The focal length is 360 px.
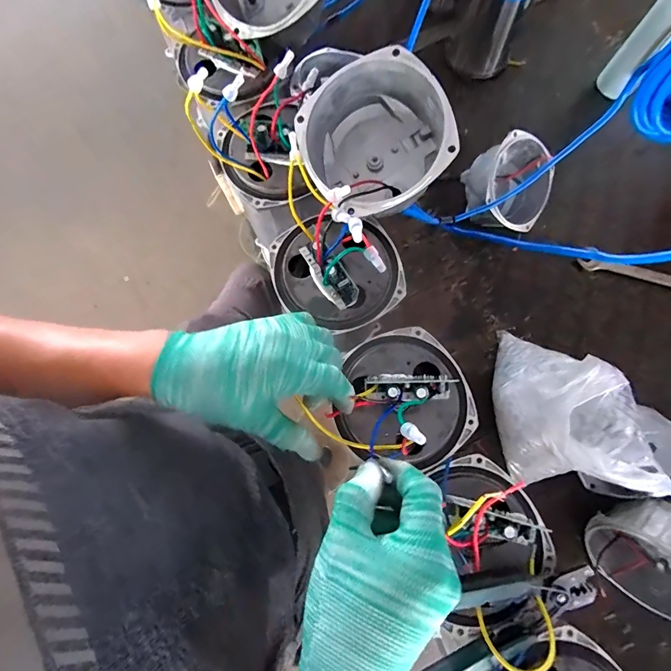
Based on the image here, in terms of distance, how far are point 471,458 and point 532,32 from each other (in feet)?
2.778

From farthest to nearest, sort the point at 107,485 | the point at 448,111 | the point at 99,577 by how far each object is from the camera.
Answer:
the point at 448,111
the point at 107,485
the point at 99,577

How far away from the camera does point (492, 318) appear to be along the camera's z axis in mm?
605

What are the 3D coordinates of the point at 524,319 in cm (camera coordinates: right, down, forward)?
(31.4, -2.7, 60.2)

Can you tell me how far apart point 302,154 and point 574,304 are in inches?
19.87

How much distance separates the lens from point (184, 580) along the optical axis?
0.225 m

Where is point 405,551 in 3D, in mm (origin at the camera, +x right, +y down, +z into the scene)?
(41, 128, 214)

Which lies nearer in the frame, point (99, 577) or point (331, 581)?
point (99, 577)

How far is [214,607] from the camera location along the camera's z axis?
234mm

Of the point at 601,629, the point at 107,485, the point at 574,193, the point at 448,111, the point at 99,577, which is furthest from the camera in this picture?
the point at 574,193

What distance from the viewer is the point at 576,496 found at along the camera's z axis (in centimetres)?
54.3

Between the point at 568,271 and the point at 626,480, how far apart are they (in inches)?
13.63

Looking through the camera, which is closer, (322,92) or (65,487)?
(65,487)

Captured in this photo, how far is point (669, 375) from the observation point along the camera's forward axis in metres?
0.577

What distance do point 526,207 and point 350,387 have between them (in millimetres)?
519

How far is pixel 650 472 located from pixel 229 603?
448mm

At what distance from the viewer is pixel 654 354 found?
0.585 metres

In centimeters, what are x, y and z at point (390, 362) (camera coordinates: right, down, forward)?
(5.4, 2.7, 35.9)

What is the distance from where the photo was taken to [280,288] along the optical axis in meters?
0.381

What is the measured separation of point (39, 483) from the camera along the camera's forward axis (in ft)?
0.595

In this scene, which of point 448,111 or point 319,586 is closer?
point 319,586

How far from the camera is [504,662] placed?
0.277 m

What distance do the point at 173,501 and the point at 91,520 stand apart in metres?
0.062
